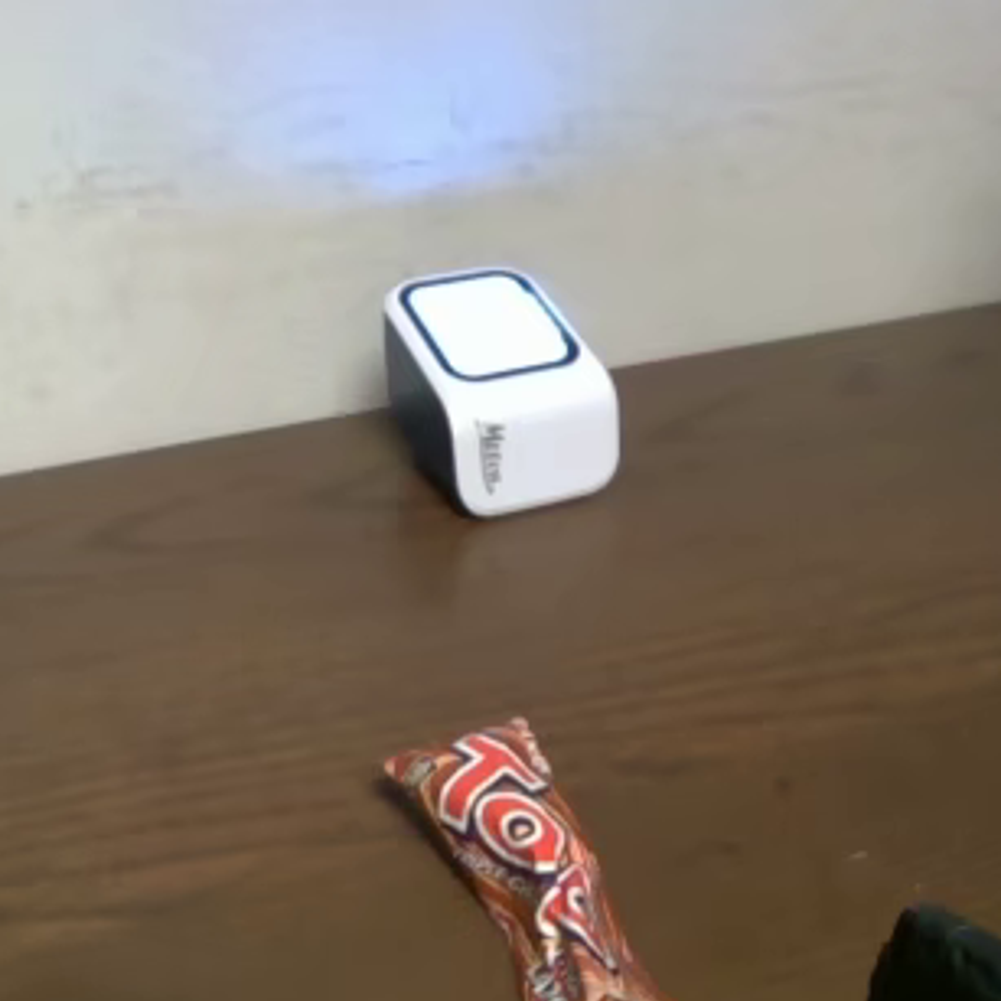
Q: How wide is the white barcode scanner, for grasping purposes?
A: 10.5cm
